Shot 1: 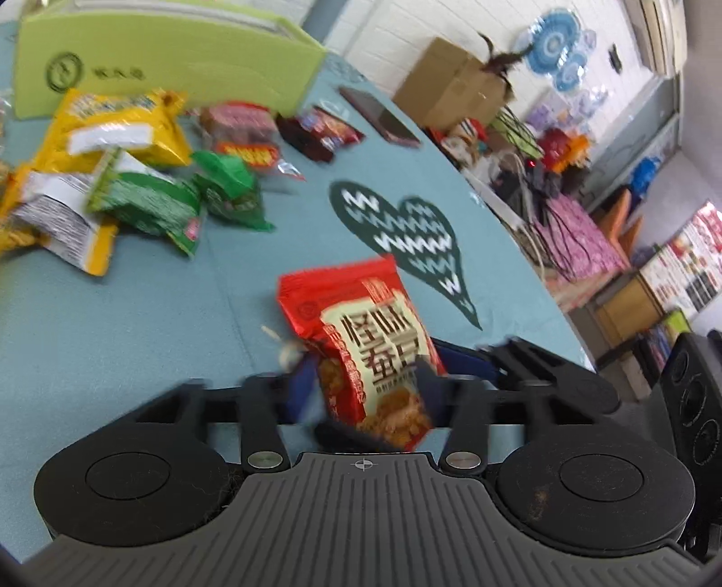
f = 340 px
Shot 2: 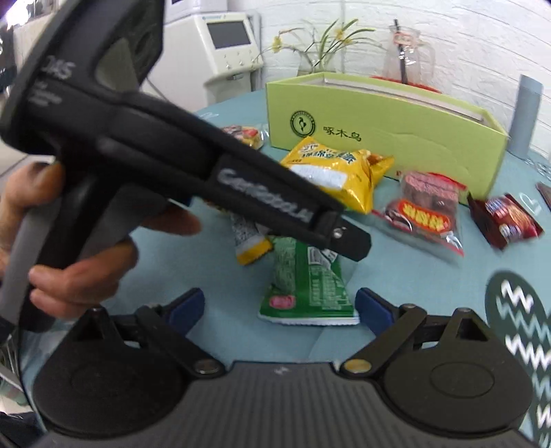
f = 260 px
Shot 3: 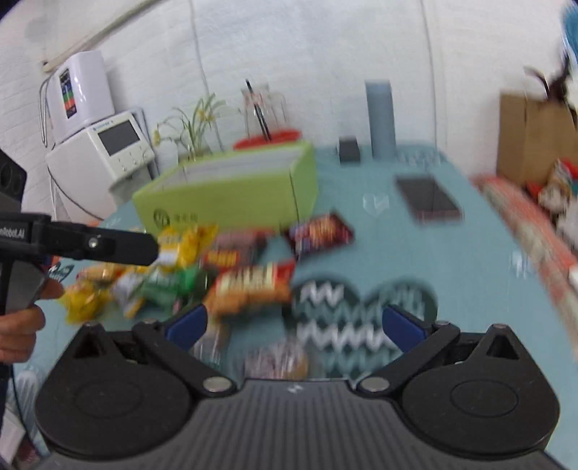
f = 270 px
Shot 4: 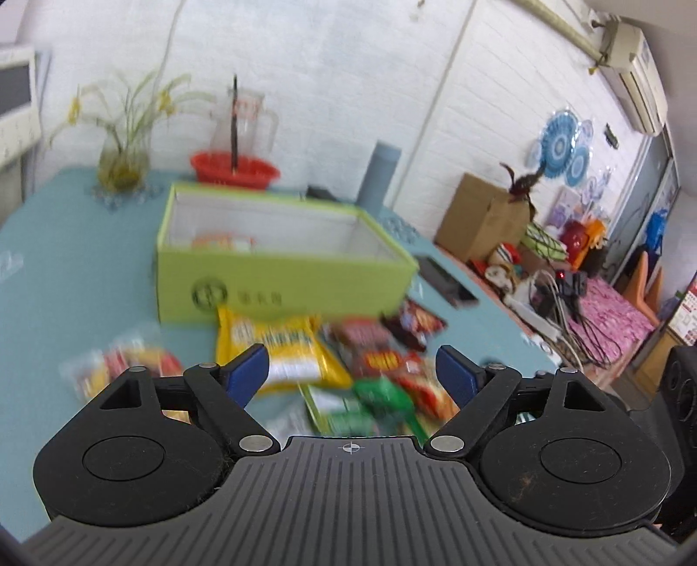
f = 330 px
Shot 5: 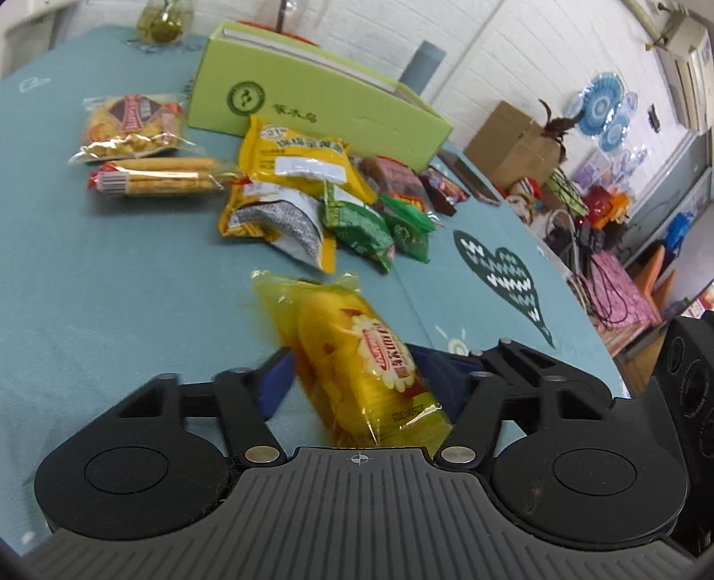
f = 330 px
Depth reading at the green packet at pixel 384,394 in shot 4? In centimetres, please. 26
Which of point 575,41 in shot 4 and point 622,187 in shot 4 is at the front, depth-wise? point 575,41 in shot 4
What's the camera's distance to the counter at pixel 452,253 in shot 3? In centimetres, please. 27
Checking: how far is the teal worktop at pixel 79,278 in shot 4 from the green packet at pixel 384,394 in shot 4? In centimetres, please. 35
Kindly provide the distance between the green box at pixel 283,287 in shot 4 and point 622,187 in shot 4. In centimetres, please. 225
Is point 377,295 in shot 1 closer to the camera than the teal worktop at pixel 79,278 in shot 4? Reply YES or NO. YES
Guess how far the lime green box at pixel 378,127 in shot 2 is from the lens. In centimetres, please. 24
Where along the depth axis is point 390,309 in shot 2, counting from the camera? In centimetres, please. 10
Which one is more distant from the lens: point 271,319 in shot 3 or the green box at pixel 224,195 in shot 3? green box at pixel 224,195 in shot 3
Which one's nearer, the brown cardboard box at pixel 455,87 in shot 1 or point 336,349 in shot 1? point 336,349 in shot 1
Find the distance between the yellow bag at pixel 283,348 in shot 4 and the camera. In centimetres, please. 27
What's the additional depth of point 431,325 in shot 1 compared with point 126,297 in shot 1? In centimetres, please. 10
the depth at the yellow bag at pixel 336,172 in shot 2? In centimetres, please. 21
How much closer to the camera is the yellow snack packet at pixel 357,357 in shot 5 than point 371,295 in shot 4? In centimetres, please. 24
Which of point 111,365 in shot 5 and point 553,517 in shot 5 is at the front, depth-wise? point 553,517 in shot 5
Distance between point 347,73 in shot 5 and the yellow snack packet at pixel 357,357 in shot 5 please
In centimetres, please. 42
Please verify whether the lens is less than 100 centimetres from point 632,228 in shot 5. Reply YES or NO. NO
